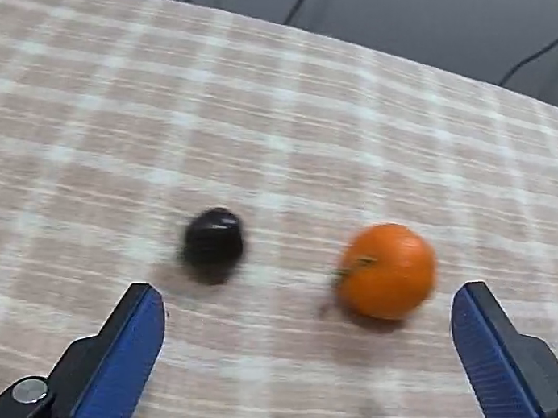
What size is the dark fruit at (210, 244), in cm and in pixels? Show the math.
True size: about 2.3 cm
Edges: (182, 238), (244, 251)
Apparent size = sqrt((244 - 182)^2 + (251 - 238)^2) = 63 px
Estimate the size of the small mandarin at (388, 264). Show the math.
True size: about 3.8 cm
Edges: (377, 322), (397, 224)
Apparent size = sqrt((397 - 377)^2 + (322 - 224)^2) = 100 px
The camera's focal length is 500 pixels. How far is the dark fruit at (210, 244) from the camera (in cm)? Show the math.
Depth = focal length * true size / apparent size = 500 * 2.3 / 63 = 18.3 cm
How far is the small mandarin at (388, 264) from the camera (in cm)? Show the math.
Depth = focal length * true size / apparent size = 500 * 3.8 / 100 = 19.0 cm
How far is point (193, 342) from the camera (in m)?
0.163
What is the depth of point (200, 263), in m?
0.177
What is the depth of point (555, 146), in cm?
32.8
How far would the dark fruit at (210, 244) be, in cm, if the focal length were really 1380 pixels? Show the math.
Depth = focal length * true size / apparent size = 1380 * 2.3 / 63 = 50.4 cm
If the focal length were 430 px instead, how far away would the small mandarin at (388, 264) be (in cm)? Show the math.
Depth = focal length * true size / apparent size = 430 * 3.8 / 100 = 16.3 cm
